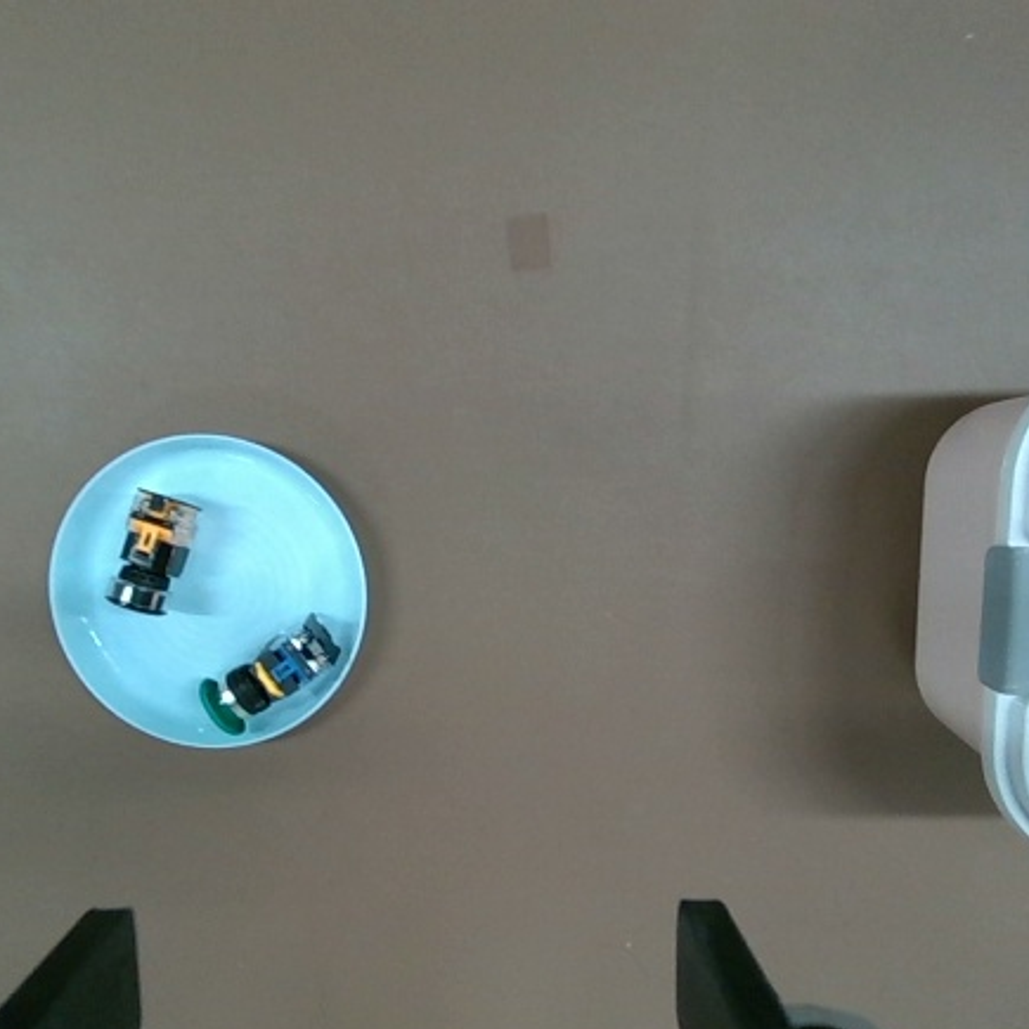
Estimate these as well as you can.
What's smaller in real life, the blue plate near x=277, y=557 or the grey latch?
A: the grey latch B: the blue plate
A
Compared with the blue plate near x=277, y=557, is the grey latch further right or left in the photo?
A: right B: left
A
